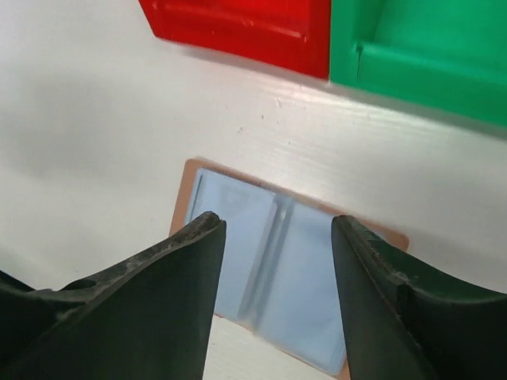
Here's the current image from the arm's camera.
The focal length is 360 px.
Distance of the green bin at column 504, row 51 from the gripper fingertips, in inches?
around 6.1 in

